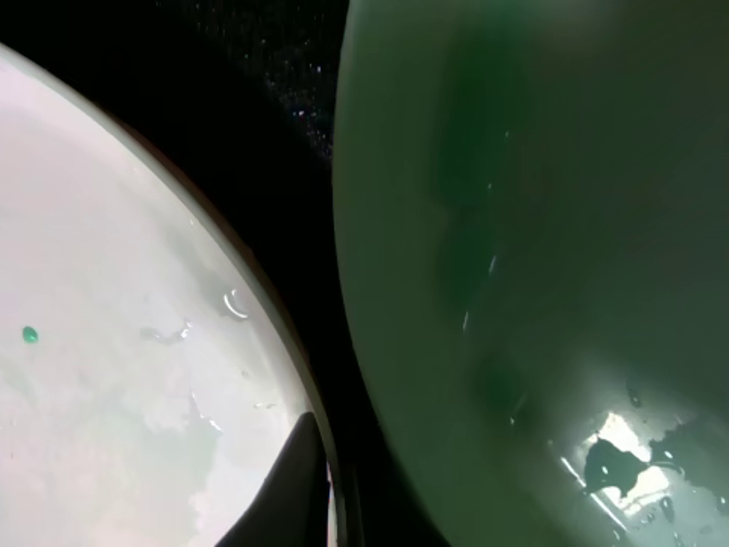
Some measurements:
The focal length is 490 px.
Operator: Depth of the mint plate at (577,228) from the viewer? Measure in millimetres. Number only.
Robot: 81
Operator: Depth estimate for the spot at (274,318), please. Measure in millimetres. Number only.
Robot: 94
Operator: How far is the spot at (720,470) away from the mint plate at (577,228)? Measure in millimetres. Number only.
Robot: 50
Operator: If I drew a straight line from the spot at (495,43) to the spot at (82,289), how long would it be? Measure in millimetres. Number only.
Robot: 91
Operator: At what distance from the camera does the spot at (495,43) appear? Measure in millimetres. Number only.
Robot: 73
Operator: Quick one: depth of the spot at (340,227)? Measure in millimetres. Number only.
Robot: 88
